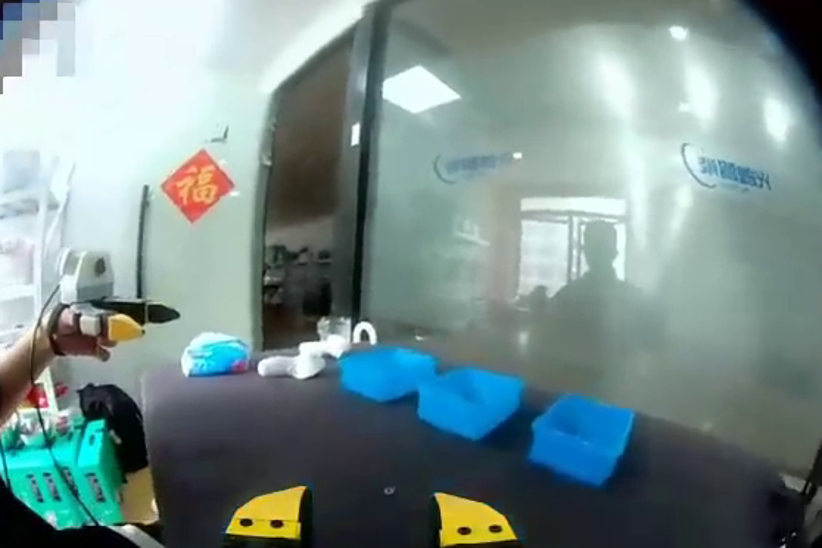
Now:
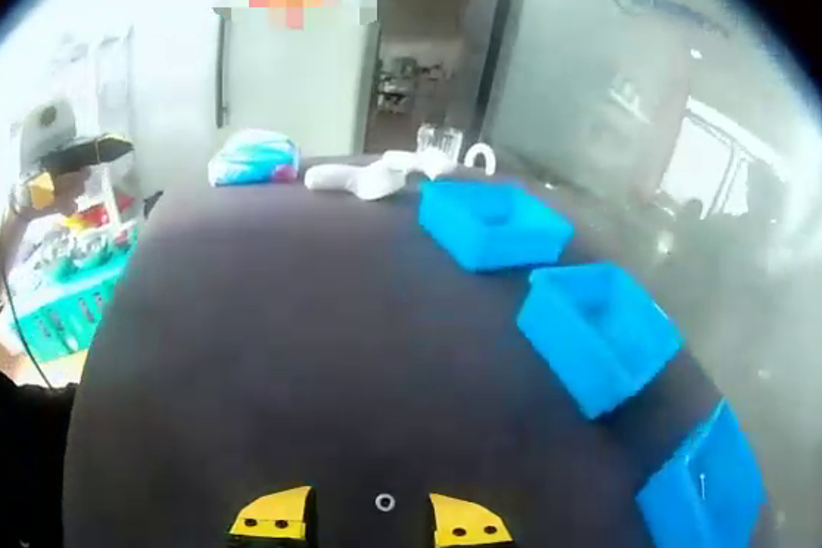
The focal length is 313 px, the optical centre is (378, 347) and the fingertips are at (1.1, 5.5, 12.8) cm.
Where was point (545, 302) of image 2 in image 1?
[429, 396]
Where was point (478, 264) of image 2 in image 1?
[387, 396]
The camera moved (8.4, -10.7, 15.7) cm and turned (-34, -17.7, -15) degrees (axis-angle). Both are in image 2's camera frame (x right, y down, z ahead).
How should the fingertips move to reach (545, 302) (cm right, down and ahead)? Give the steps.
Same point in image 1: (429, 396)
Lens distortion: too large to triangulate
Estimated depth ≈ 21.2 cm
Right of the camera ≈ 12.7 cm
Down from the camera ≈ -3.4 cm
From the fingertips = (right, down, depth) − fingertips = (12.7, -3.4, 21.2) − (1.1, 5.5, 12.8) = (11.6, -8.9, 8.4) cm
Would the fingertips close on that exact spot? no
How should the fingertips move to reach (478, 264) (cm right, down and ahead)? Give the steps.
Same point in image 1: (387, 396)
Lens distortion: too large to triangulate
Estimated depth ≈ 28.5 cm
Right of the camera ≈ 9.7 cm
Down from the camera ≈ -8.1 cm
From the fingertips = (right, down, depth) − fingertips = (9.7, -8.1, 28.5) − (1.1, 5.5, 12.8) = (8.6, -13.6, 15.7) cm
Would the fingertips close on that exact spot? no
